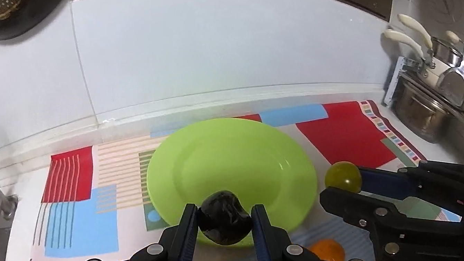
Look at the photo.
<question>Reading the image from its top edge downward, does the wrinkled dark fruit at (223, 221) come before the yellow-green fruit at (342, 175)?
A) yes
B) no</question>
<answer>B</answer>
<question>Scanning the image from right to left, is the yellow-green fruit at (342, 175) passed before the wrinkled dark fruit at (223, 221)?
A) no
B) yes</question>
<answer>B</answer>
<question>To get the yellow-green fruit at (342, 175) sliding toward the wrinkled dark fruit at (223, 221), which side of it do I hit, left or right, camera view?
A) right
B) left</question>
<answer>A</answer>
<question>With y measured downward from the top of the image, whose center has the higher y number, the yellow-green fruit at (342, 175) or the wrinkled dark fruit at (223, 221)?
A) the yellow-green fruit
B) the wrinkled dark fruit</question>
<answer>B</answer>
